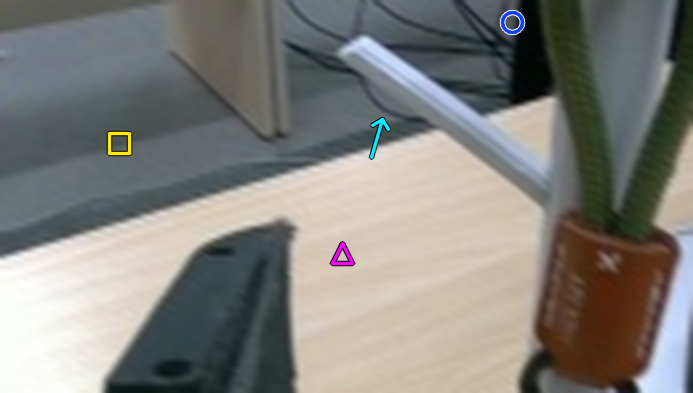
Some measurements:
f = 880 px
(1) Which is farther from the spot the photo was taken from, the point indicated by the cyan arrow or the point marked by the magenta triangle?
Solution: point indicated by the cyan arrow
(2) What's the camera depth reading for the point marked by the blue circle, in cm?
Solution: 166.8
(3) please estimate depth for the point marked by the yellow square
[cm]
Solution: 176.6
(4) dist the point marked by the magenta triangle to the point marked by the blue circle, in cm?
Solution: 136.7
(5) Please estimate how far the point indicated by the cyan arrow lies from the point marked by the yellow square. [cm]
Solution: 52.1
